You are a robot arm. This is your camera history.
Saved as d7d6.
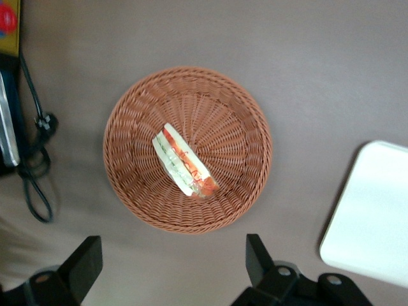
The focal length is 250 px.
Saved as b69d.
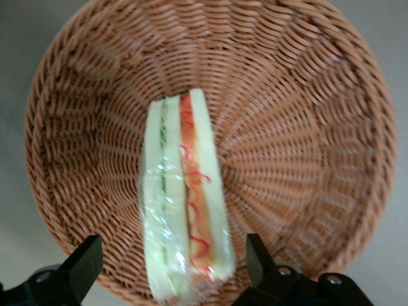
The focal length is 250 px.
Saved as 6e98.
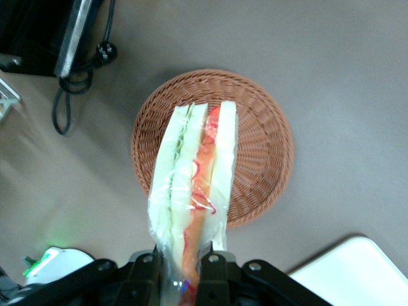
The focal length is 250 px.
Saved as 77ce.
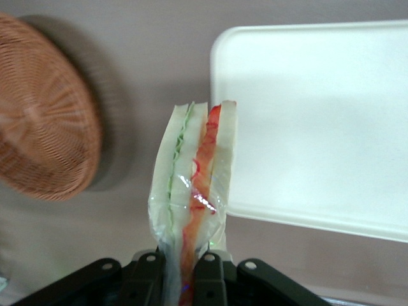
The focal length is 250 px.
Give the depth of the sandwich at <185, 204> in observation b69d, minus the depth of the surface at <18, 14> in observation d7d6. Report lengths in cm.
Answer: -28.4 cm
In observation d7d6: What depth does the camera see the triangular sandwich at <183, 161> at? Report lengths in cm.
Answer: 38.9 cm
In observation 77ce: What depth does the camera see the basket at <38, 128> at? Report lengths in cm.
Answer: 42.5 cm
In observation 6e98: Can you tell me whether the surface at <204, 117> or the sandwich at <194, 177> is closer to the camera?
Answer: the sandwich at <194, 177>
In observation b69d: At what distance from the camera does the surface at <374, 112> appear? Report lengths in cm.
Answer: 17.7 cm
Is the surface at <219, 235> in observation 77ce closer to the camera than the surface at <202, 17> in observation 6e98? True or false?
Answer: true
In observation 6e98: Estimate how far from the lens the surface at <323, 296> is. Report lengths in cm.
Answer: 51.7 cm
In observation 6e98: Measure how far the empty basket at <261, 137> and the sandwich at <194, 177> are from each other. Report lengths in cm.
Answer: 33.8 cm
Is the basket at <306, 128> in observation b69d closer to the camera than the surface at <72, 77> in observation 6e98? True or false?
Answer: true
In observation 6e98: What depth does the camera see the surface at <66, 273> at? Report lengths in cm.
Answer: 55.9 cm
